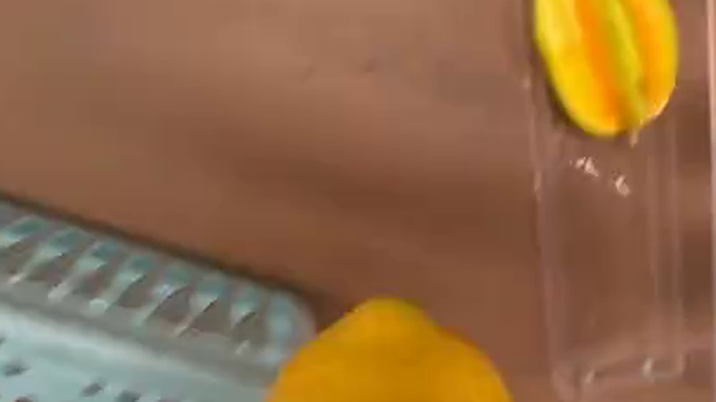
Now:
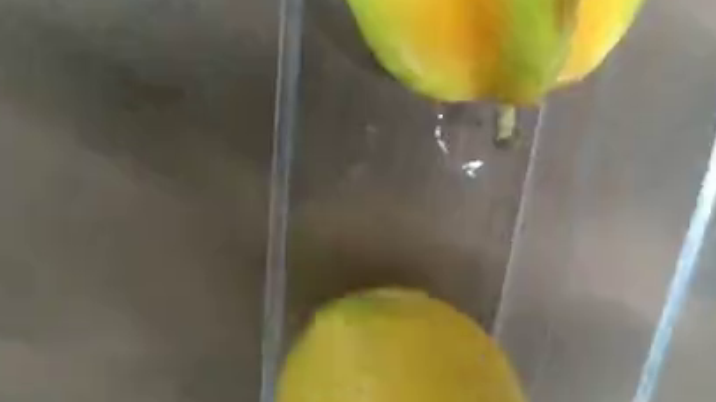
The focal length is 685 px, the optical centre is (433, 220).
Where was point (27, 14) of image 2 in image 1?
[440, 143]
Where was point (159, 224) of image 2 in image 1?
[495, 218]
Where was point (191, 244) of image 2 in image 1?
[509, 225]
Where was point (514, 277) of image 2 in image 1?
[657, 214]
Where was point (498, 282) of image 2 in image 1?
[650, 219]
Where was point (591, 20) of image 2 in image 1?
[656, 90]
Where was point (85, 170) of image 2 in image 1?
[465, 200]
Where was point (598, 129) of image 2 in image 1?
[679, 133]
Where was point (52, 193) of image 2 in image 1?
[453, 212]
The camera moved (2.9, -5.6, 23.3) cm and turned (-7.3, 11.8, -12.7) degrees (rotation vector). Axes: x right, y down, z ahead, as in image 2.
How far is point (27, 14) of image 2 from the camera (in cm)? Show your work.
In image 1: (440, 143)
Lens distortion: small
Without the rotation = (440, 143) rotated by (7.3, -11.8, 12.7) degrees = (324, 39)
Disparity in x = 324 - 27 = 297 px
Pixels from centre = 324 - 433 = -109 px
Depth = (focal length * move right - pixels from centre * move ahead) / disparity = (685 * 2.9 - (-109) * 23.3) / 297 = (1986.5 - (-2539.7)) / 297 = 4526.2 / 297 = 15.2 cm
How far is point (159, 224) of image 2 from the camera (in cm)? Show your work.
In image 1: (495, 218)
Lens distortion: small
Without the rotation = (495, 218) rotated by (7.3, -11.8, 12.7) degrees = (363, 129)
Disparity in x = 363 - 159 = 204 px
Pixels from centre = 363 - 433 = -70 px
Depth = (focal length * move right - pixels from centre * move ahead) / disparity = (685 * 2.9 - (-70) * 23.3) / 204 = (1986.5 - (-1631)) / 204 = 3617.5 / 204 = 17.7 cm
